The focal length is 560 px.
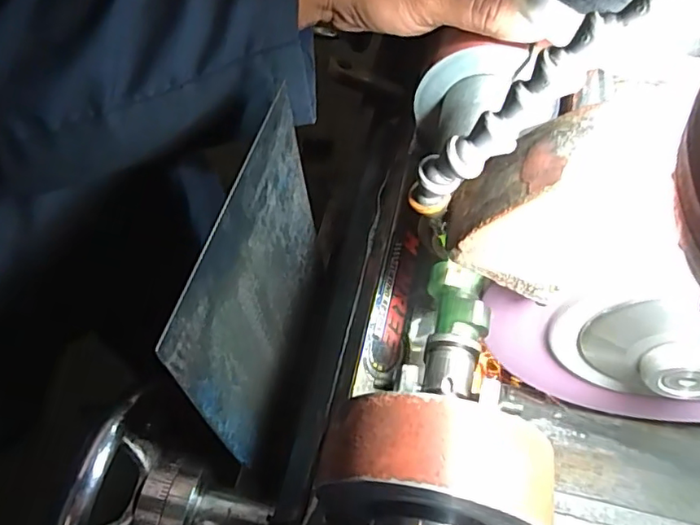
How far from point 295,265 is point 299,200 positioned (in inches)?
1.72

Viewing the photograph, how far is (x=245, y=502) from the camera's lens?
336 millimetres

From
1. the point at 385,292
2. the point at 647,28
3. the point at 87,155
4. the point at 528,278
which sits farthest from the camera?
the point at 87,155

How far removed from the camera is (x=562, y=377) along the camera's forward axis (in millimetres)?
280

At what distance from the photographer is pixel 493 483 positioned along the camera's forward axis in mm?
170

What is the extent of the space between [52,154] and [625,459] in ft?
1.19

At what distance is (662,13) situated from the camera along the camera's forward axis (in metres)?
0.15

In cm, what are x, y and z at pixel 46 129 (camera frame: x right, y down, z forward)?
(-16.6, -7.3, 30.7)

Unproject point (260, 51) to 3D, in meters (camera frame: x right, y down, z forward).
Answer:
(-0.051, -0.120, 0.319)

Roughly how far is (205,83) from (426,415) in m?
0.23

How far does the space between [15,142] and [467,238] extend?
256 mm

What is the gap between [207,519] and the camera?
0.33 metres

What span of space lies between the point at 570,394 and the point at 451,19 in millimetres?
205

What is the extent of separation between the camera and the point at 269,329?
0.34 m

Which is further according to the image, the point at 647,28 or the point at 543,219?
the point at 543,219

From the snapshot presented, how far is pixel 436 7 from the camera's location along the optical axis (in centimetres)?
29.1

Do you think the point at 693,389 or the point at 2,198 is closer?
the point at 693,389

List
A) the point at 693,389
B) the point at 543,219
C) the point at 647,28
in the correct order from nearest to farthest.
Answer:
the point at 647,28, the point at 543,219, the point at 693,389

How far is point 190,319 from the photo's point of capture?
239mm

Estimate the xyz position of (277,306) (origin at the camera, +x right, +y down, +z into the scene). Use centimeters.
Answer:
(-4.6, 2.8, 35.5)

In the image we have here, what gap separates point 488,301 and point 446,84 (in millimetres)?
140

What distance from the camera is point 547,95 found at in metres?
0.17

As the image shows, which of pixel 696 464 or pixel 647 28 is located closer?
pixel 647 28
